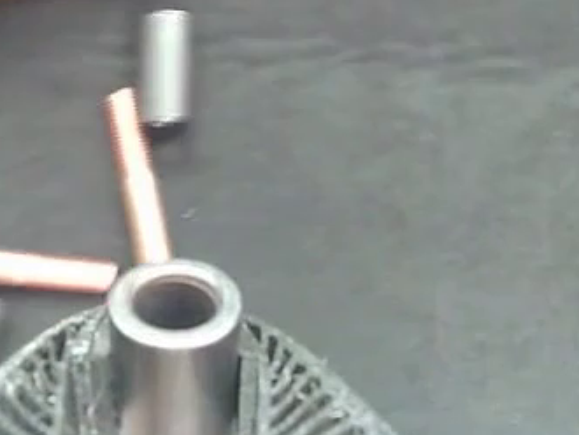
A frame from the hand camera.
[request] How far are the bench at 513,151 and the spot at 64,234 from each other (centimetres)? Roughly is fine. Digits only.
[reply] 15
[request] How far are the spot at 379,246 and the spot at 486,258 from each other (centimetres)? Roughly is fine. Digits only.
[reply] 3
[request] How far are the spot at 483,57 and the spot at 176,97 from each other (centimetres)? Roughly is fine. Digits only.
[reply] 10
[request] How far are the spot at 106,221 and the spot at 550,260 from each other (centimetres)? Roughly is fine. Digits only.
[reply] 15
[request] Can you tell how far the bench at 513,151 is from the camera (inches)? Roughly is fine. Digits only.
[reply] 11
